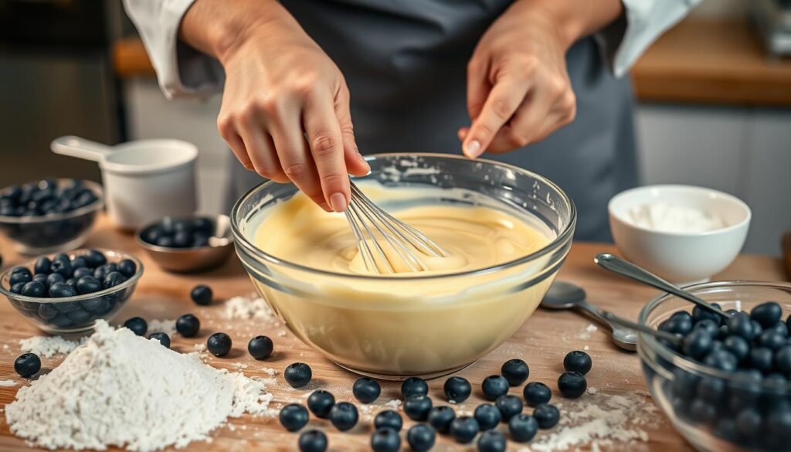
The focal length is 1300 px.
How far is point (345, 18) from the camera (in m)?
1.081
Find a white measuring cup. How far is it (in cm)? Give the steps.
Position in the image: (140, 176)
Endpoints: (50, 147), (195, 195)
Size in the image = sqrt((195 - 50)**2 + (195 - 147)**2) = 153 px
True size ~ 12.9 cm
Depth = focal length * true size / size in the image = 1300 * 12.9 / 153 = 109.6 cm
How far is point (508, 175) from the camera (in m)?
0.930
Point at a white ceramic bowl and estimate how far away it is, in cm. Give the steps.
Position in the image: (680, 246)
Endpoints: (611, 226), (745, 237)
Size in the image = sqrt((745 - 611)**2 + (237 - 226)**2) = 134 px
True size ~ 9.8 cm
Depth = focal length * true size / size in the image = 1300 * 9.8 / 134 = 95.1 cm
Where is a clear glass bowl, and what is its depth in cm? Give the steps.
Position in the image: (392, 300)
Endpoints: (269, 303), (570, 241)
Size in the image = sqrt((570 - 269)**2 + (303 - 241)**2) = 307 px
True size ~ 18.9 cm
Depth = focal length * true size / size in the image = 1300 * 18.9 / 307 = 80.0 cm
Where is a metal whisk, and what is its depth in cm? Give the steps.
Position in the image: (387, 232)
Endpoints: (347, 208), (427, 268)
Size in the image = sqrt((427 - 347)**2 + (268 - 208)**2) = 100 px
True size ~ 6.7 cm
Depth = focal length * true size / size in the image = 1300 * 6.7 / 100 = 87.1 cm
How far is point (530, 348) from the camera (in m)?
0.865
